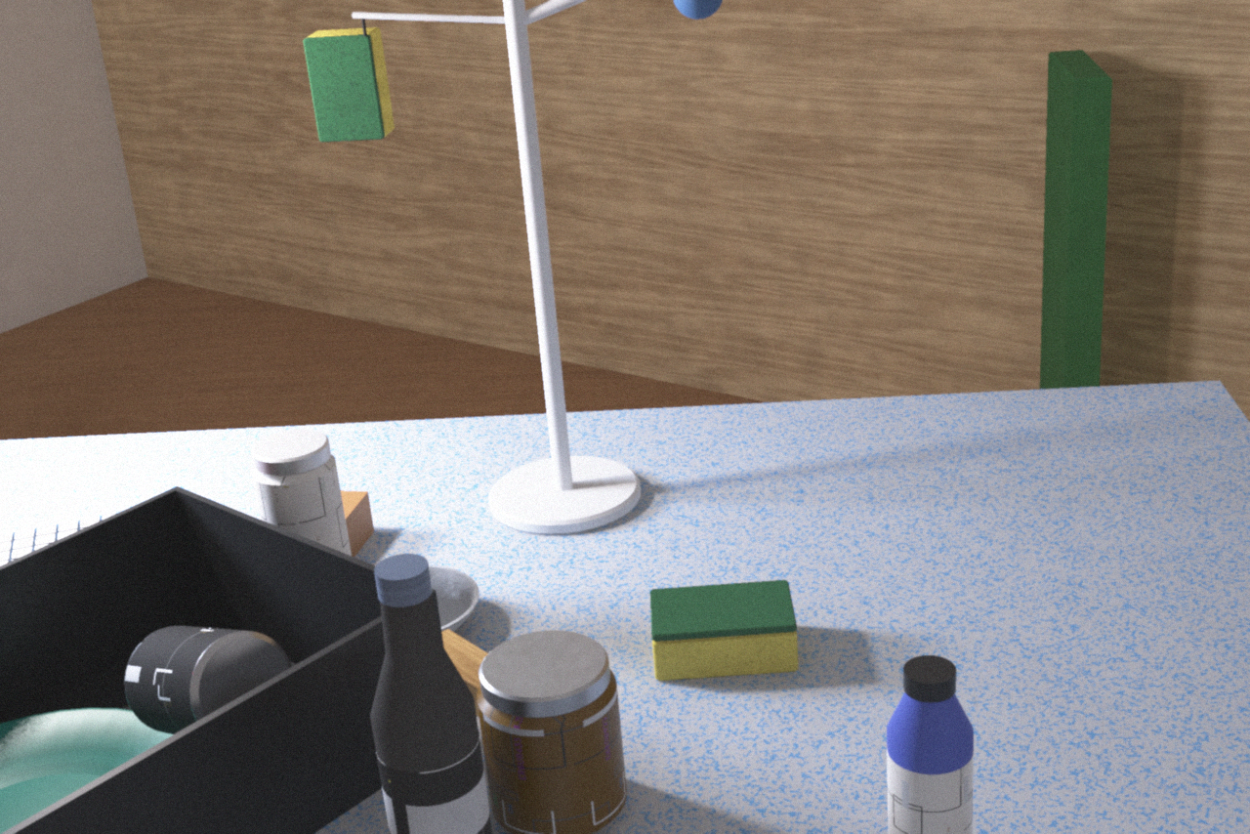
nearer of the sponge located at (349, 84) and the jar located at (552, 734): the jar
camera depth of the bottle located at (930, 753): 0.93 m
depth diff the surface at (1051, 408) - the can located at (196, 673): 0.55 m
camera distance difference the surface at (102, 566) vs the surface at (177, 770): 0.28 m
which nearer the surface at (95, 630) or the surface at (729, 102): the surface at (95, 630)
